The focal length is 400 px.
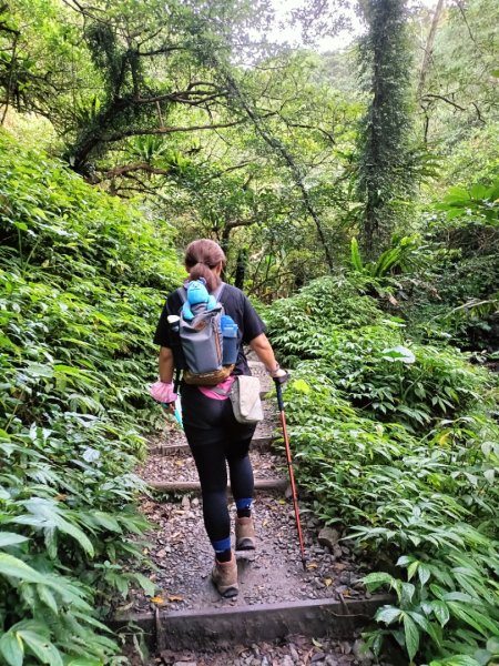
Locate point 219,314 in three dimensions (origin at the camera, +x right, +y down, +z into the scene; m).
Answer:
(-0.16, -0.10, 2.10)

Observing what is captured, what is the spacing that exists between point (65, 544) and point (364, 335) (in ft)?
15.2

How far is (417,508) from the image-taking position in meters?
2.28

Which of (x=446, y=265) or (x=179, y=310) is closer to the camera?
(x=179, y=310)

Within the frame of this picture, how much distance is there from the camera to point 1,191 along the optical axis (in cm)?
421

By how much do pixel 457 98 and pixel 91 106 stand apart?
980 centimetres

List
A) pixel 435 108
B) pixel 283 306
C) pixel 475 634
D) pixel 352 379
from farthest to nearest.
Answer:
pixel 435 108 > pixel 283 306 > pixel 352 379 > pixel 475 634

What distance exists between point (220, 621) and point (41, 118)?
12.5 metres

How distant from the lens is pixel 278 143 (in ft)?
28.1

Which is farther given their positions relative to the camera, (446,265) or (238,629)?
(446,265)

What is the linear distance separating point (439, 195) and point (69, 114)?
9684 mm

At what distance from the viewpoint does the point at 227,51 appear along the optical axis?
23.9 feet

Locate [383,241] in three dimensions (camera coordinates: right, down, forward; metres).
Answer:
(2.76, -1.89, 8.36)

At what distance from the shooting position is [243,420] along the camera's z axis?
2121mm

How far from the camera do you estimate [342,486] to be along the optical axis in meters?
2.83

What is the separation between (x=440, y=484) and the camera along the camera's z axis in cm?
268

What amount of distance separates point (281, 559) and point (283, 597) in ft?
1.08

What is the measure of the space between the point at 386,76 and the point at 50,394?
8.29 meters

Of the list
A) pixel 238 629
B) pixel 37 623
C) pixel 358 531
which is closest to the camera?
pixel 37 623

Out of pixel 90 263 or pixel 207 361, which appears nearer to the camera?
pixel 207 361

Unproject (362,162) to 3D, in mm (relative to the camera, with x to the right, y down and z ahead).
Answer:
(2280, -3449, 8188)

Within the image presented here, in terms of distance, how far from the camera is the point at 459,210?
256 cm

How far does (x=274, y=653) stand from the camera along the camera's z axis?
79.8 inches
